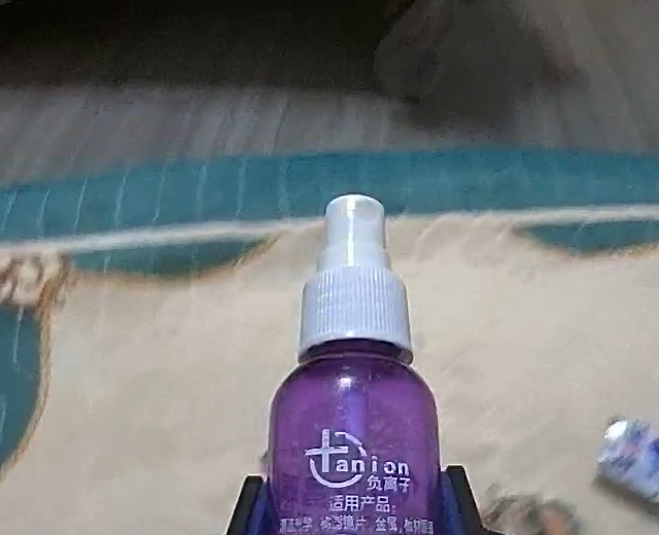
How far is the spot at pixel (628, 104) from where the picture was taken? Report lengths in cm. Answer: 78.0cm
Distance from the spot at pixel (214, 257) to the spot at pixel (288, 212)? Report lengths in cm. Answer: 3.9cm
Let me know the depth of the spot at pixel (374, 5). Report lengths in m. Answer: 0.918m
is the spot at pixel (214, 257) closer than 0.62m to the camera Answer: yes
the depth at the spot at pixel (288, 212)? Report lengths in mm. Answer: 280mm
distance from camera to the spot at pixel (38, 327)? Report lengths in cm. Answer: 24.6cm
